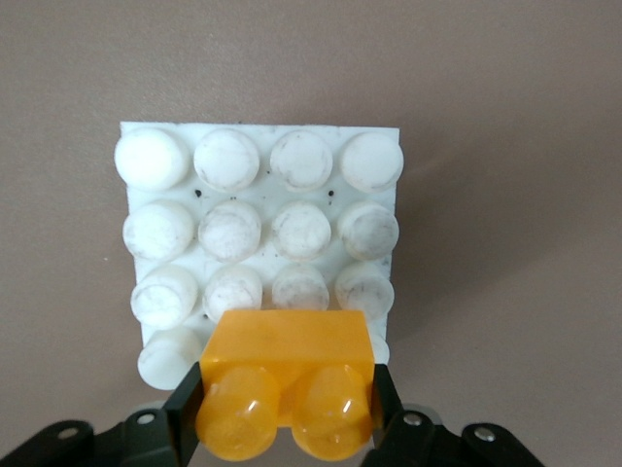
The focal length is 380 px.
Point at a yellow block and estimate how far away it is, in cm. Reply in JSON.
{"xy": [294, 369], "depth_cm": 13.3}
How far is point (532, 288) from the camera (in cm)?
21.8
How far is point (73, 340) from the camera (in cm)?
19.5
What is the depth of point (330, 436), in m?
0.117
